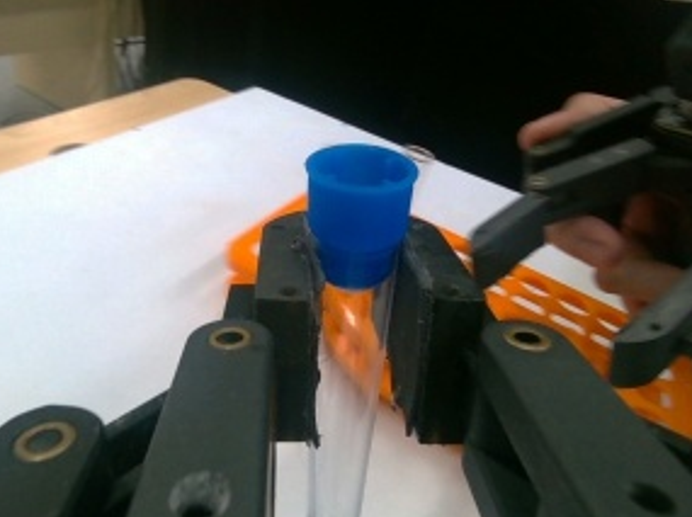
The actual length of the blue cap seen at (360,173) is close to 26 millimeters.
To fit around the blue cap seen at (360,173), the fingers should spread 18 millimeters.
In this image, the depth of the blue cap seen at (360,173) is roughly 97 millimeters.
